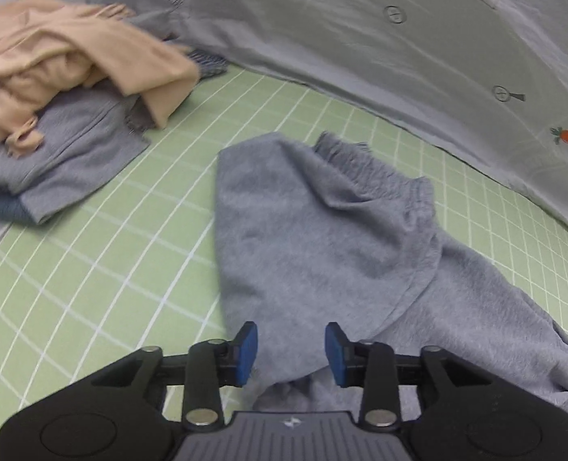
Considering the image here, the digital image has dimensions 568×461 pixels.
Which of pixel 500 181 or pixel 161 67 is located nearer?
pixel 161 67

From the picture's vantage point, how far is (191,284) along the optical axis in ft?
0.776

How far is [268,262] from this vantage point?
24.6 centimetres

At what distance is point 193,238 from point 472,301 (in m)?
0.273

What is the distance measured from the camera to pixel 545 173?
365 mm

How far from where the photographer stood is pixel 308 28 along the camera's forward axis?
39.0 centimetres

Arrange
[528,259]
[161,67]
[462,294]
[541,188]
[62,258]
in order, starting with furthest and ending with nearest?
[541,188], [528,259], [161,67], [462,294], [62,258]

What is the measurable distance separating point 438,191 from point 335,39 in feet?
0.890

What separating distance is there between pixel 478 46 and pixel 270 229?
0.375m

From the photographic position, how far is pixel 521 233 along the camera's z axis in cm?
34.6

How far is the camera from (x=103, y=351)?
0.628ft

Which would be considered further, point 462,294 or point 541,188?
point 541,188

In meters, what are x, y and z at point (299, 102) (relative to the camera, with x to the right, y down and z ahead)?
(0.021, -0.187, 0.415)

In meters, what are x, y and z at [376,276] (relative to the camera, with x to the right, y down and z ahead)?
(0.080, 0.039, 0.251)

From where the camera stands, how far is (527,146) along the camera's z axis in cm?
35.8

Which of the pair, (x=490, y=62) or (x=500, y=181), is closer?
(x=490, y=62)

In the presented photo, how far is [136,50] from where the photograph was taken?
0.263 m

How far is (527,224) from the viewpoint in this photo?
363 mm

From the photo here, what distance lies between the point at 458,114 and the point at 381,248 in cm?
30.4

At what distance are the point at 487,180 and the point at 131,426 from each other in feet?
1.689

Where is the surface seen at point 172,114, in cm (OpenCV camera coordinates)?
(-14.7, -15.7, 36.2)

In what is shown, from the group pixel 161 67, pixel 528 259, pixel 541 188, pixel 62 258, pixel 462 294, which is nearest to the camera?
pixel 62 258

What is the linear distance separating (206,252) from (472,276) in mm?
258
